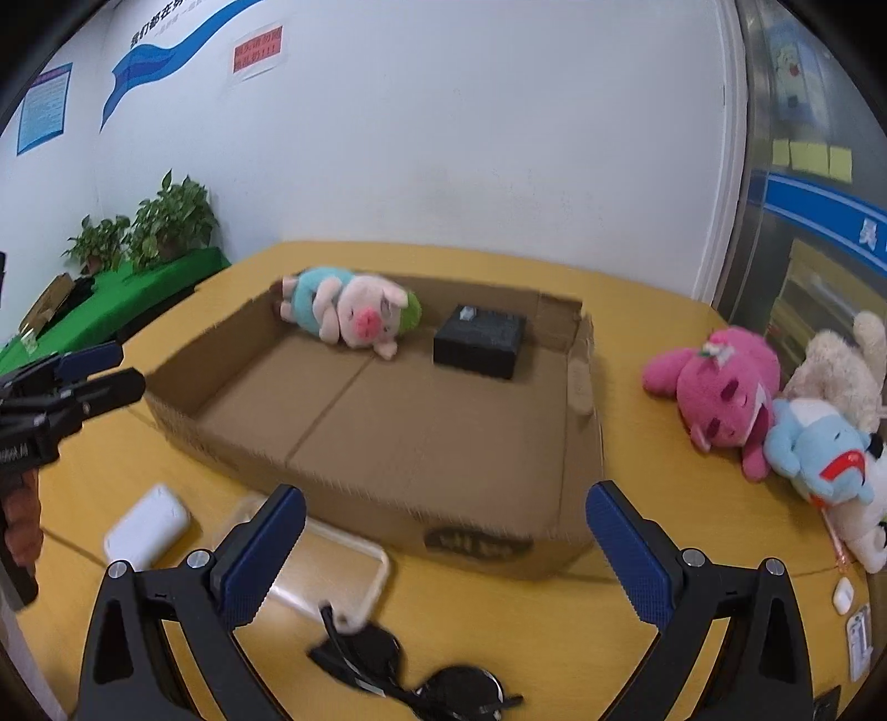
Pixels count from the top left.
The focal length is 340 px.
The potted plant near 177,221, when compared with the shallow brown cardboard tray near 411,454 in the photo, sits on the left.
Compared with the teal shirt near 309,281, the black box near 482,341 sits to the right in the photo.
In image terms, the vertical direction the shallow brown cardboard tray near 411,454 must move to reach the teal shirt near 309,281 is up.
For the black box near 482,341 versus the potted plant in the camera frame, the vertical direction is down.
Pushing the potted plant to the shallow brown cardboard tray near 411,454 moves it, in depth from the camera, closer
